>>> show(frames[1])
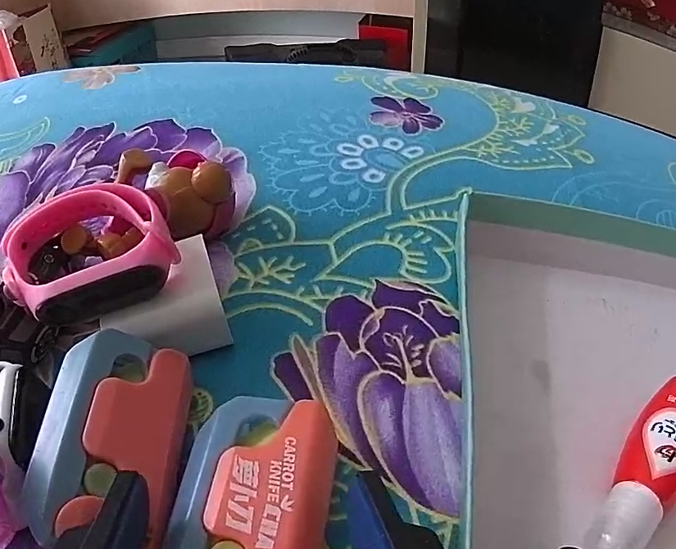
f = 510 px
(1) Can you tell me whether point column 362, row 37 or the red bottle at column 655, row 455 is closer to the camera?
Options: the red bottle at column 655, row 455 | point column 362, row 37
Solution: the red bottle at column 655, row 455
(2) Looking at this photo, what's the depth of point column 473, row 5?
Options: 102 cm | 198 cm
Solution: 102 cm
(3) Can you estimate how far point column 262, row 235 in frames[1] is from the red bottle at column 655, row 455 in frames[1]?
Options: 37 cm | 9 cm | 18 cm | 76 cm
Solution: 18 cm
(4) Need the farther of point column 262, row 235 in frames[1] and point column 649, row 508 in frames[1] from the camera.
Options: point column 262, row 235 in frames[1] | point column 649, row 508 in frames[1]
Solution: point column 262, row 235 in frames[1]
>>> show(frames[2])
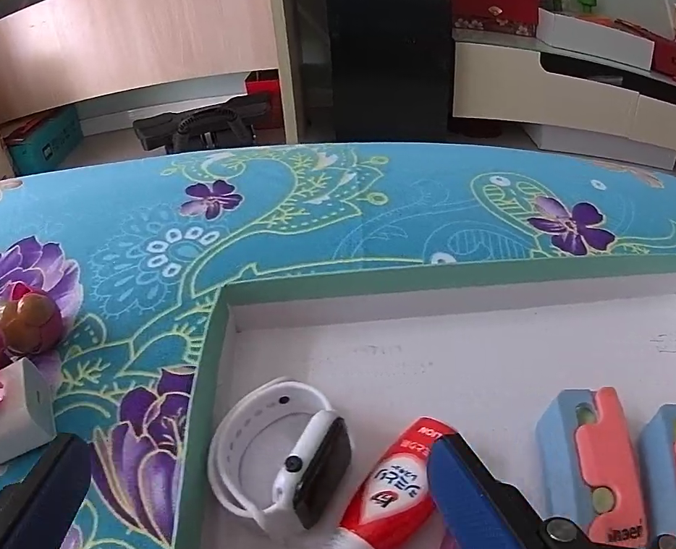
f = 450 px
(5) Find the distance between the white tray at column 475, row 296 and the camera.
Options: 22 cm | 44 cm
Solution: 22 cm
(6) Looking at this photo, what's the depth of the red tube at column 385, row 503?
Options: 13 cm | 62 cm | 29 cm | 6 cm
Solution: 13 cm
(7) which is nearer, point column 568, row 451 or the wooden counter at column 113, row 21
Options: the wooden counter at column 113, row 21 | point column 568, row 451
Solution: point column 568, row 451
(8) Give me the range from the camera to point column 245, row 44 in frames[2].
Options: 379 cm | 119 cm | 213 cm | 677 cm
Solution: 119 cm
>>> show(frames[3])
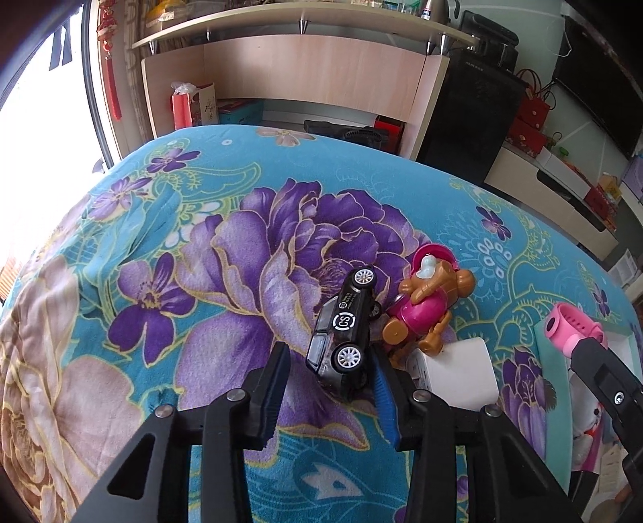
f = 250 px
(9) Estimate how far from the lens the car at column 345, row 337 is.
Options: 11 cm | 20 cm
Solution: 11 cm
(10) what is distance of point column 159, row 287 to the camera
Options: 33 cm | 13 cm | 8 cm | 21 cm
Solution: 13 cm
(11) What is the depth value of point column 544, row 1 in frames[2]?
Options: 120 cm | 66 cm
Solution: 120 cm
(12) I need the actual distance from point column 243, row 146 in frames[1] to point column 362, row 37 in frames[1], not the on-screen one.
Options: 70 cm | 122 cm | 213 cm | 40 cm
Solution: 122 cm
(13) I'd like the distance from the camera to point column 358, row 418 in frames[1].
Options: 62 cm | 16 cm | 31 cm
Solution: 16 cm
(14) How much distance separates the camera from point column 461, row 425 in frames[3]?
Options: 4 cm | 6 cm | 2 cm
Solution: 6 cm
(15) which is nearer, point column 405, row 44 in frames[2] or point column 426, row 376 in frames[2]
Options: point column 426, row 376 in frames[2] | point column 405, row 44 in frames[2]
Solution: point column 426, row 376 in frames[2]
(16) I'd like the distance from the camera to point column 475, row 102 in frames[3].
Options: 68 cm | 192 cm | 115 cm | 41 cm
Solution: 68 cm
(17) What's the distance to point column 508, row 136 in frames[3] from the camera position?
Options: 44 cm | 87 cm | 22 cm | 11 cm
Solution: 87 cm
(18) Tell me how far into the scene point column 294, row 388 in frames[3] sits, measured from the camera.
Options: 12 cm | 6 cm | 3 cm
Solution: 12 cm
